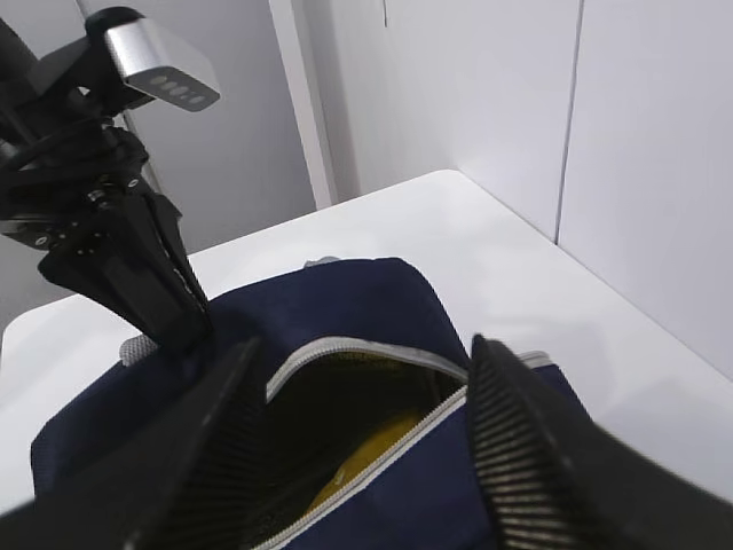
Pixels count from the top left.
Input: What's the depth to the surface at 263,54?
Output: 120.4 cm.
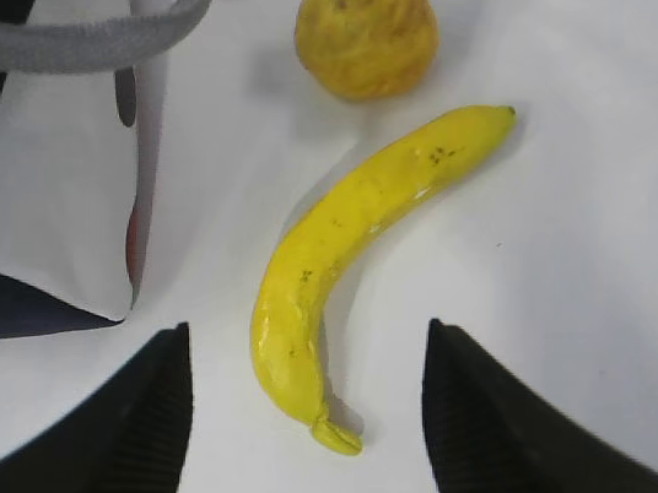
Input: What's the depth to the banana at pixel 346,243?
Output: 28.5 cm.
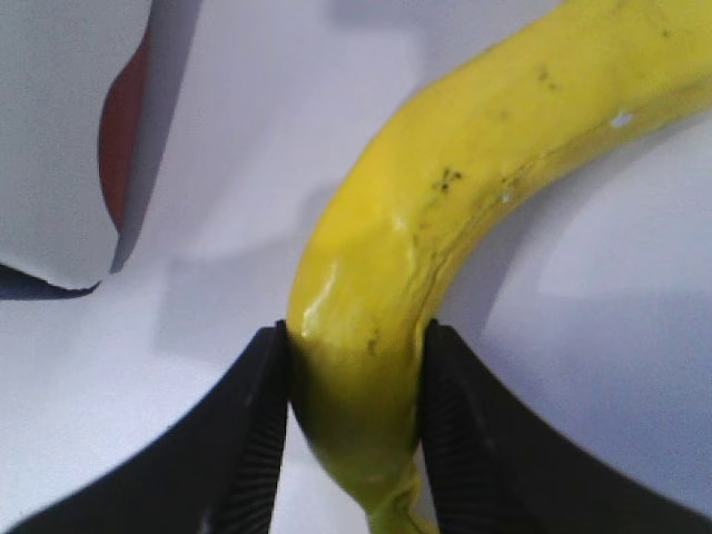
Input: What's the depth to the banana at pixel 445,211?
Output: 10.7 cm.
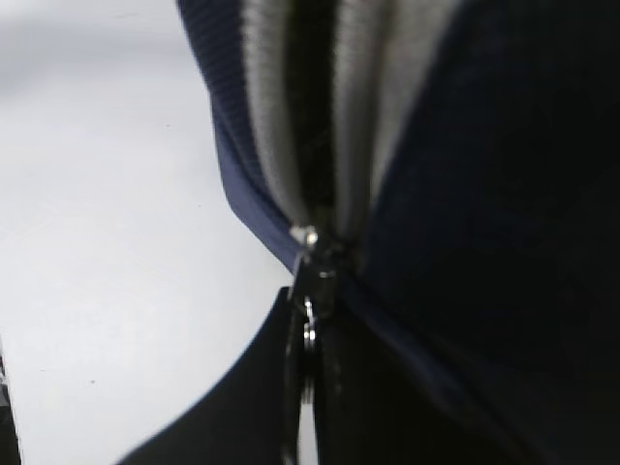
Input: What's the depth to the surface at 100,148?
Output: 22.5 cm.
